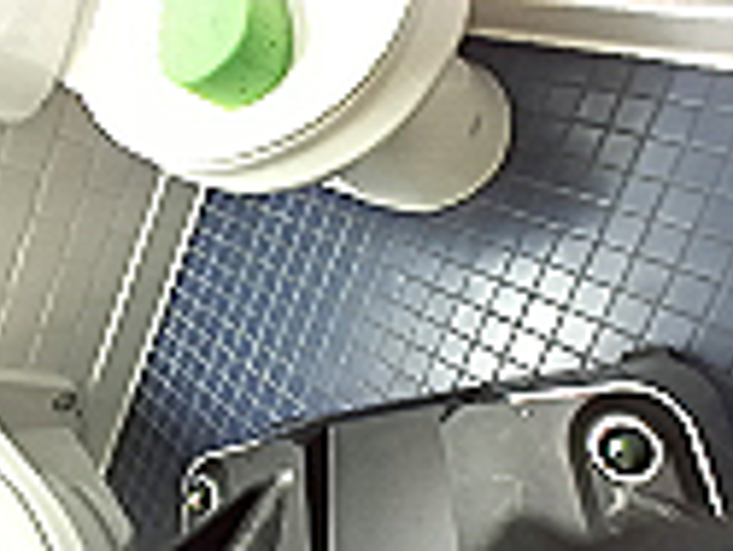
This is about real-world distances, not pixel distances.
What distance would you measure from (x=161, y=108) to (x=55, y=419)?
87.4 centimetres

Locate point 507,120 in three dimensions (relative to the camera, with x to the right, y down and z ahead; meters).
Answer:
(0.226, -0.250, 0.826)

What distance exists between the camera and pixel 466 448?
52.2cm

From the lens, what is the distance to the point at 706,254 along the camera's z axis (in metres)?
0.68

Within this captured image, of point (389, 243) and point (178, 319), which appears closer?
point (389, 243)

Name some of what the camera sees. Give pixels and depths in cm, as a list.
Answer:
- sponge [225, 49]: 42.1 cm
- lid [337, 90]: 43.9 cm

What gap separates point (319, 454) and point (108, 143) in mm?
771

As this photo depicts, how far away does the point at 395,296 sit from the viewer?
0.92 m

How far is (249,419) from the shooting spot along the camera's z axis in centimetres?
105.8

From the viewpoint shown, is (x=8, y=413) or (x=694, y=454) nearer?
(x=694, y=454)

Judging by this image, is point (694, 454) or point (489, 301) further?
point (489, 301)

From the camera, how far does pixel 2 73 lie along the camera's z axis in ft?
2.28

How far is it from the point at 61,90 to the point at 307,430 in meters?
0.77

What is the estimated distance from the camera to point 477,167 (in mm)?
805

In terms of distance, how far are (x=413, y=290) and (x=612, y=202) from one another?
342 mm

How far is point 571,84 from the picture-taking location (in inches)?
31.48

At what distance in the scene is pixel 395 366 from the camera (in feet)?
2.95

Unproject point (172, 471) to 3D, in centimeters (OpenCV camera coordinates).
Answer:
(-44.2, 45.0, 115.9)
